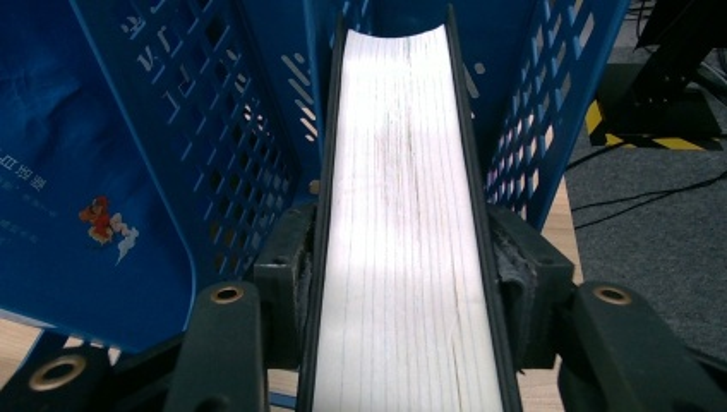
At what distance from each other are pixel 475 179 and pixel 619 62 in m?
1.56

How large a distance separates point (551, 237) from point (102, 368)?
31.9 cm

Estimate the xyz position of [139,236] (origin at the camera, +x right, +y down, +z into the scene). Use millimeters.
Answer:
(-120, 16, 199)

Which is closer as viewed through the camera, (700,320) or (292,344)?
(292,344)

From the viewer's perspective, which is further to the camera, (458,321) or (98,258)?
(98,258)

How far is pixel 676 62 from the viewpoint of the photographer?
1.00 m

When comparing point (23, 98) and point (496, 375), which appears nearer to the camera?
point (496, 375)

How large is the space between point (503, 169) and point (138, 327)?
22.7cm

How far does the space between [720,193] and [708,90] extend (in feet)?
1.29

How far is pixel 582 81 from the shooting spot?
0.11 meters

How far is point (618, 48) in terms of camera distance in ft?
4.29

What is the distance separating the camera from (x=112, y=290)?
0.19 m

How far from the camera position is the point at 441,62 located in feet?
0.39

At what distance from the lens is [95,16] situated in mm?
128

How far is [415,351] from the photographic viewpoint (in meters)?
0.07

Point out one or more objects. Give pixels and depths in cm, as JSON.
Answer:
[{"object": "rack", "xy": [213, 127], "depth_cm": 20.7}]

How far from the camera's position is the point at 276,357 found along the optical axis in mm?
78

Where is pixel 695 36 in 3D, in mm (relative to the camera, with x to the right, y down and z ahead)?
(837, -426, 928)
